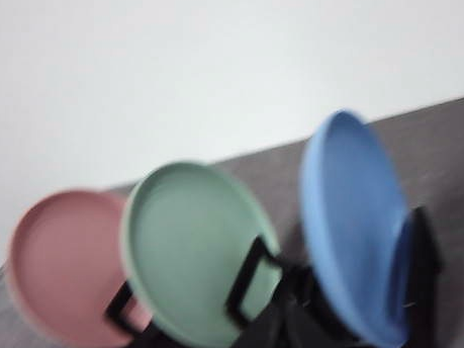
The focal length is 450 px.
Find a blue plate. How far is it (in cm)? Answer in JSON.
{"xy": [354, 205], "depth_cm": 40.7}
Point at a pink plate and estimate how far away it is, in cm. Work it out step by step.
Location: (64, 263)
Edge pixels: (62, 192), (70, 346)
Span in the image = √((70 − 62)² + (346 − 192)²) = 154 px
Actual span ≈ 18.3 cm
Distance = focal length × actual span ÷ span in the image = 450 × 18.3 ÷ 154 = 53.5 cm
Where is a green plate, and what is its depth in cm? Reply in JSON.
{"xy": [192, 221], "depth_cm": 48.2}
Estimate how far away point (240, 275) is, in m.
0.463
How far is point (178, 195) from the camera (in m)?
0.475
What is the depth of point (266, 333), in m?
0.102
